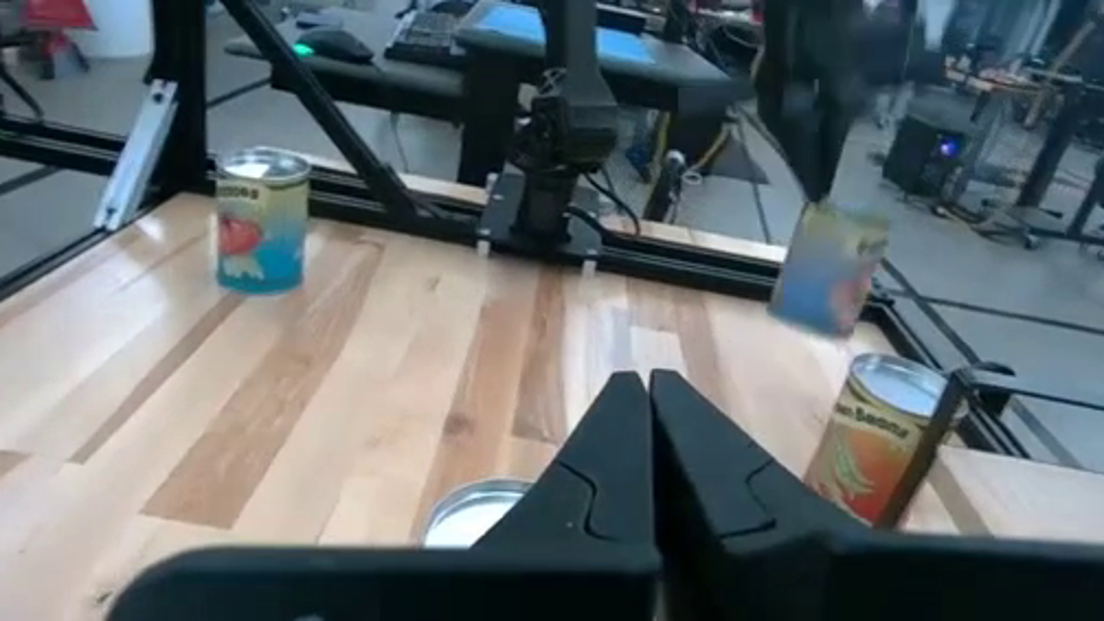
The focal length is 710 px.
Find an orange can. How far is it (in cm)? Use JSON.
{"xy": [894, 389], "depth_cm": 41.9}
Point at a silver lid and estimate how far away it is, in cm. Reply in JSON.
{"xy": [260, 163], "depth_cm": 56.3}
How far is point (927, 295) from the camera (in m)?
3.20
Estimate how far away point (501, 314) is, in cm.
61.9
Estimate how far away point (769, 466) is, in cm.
7.4
